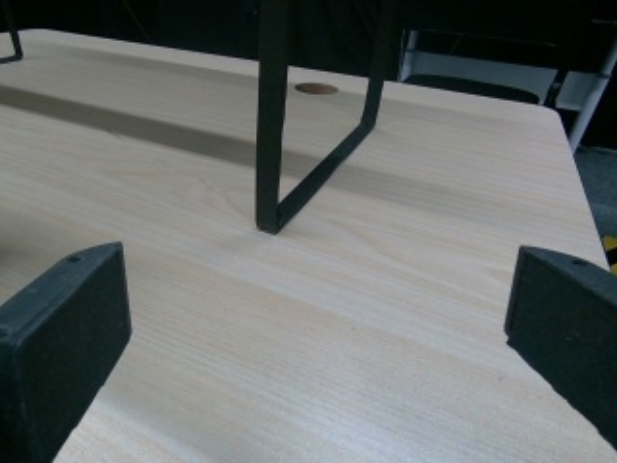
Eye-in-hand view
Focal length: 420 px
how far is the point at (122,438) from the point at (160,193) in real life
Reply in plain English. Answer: Just about 0.122 m.
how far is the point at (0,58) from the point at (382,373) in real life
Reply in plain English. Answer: Just about 0.455 m.
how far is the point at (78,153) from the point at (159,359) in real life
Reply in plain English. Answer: Just about 0.160 m.
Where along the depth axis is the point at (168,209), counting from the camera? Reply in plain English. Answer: About 0.184 m from the camera.
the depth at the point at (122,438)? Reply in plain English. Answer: That's 0.097 m.
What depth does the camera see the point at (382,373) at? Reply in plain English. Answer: Approximately 0.122 m.
